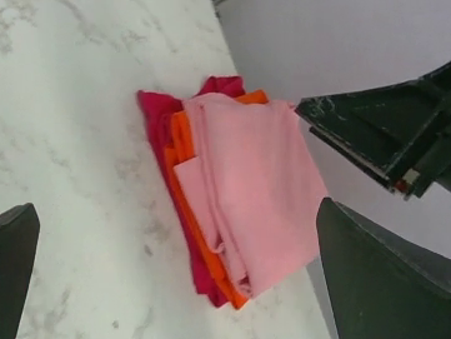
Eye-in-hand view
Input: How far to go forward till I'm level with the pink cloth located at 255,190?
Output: Approximately 22.9 cm.
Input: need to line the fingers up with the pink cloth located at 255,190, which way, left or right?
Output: Right.
